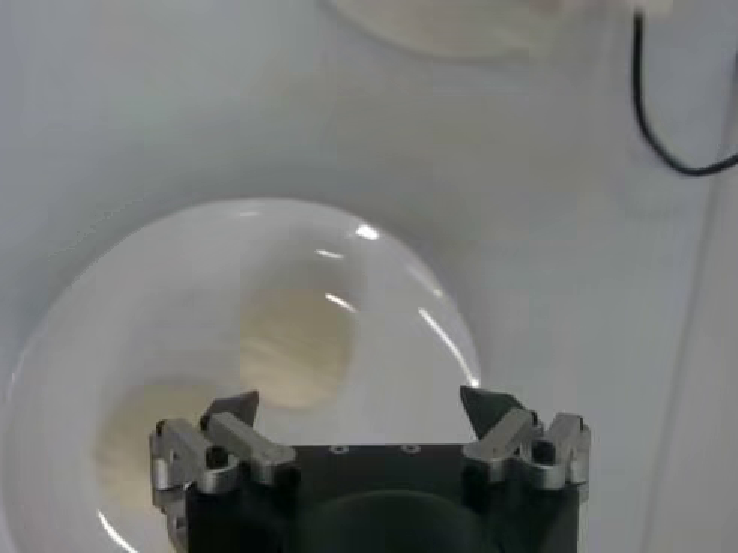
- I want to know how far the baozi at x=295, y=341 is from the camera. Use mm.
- The depth is 338mm.
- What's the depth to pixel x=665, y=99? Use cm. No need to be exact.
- Around 44cm.
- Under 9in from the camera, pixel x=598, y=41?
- no
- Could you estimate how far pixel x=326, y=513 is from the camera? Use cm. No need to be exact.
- Somewhere near 13cm.
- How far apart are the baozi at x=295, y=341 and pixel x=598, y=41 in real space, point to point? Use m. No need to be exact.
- ~0.34m
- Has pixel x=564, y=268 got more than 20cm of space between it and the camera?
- yes
